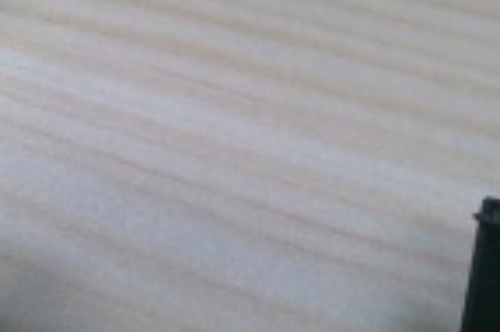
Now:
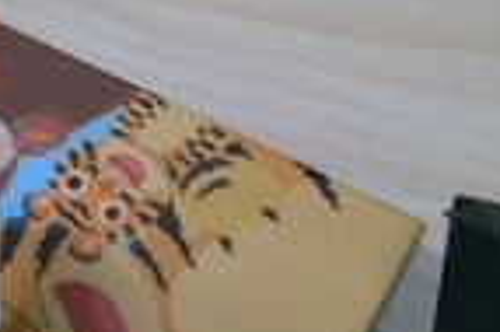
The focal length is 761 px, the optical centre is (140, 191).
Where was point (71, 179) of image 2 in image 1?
out of view
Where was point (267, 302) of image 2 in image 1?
out of view
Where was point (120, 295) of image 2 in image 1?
out of view
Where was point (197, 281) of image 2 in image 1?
out of view
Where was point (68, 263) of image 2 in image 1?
out of view
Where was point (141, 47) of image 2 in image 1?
out of view
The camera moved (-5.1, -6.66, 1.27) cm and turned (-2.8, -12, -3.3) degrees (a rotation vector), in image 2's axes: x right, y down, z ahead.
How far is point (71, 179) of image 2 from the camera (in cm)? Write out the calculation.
In image 1: out of view, so can't triangulate
Estimated depth: about 11.6 cm
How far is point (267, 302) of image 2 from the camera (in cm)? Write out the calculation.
In image 1: out of view, so can't triangulate
Estimated depth: about 10.3 cm
